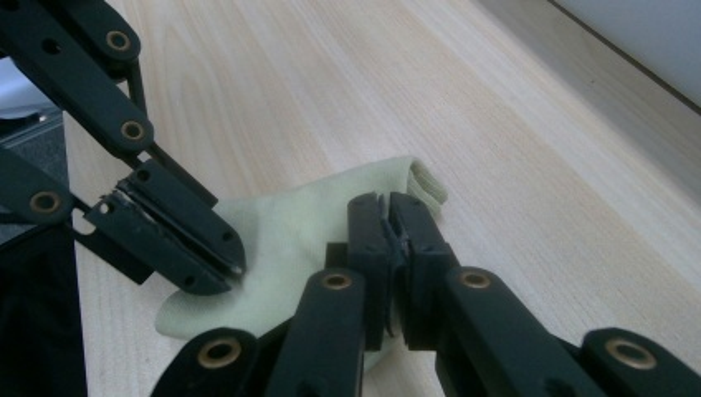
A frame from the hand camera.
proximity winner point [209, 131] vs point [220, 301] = point [220, 301]
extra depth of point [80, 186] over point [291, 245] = 0.062 m
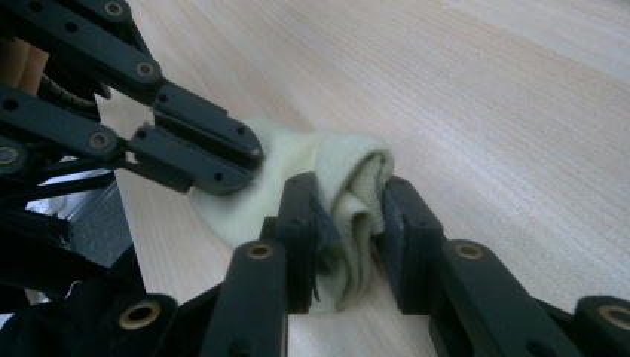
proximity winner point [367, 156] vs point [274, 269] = point [274, 269]
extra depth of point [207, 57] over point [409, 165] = 0.087 m
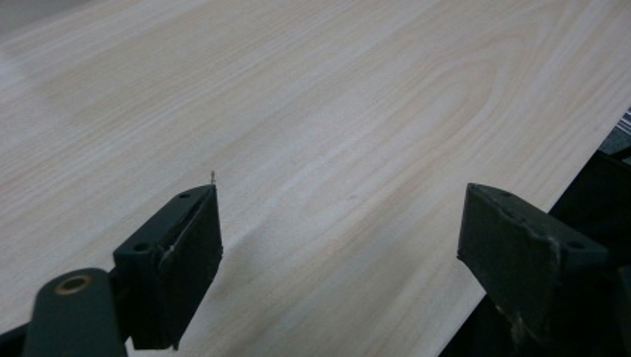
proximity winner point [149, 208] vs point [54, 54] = point [149, 208]
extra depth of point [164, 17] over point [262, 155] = 0.033 m
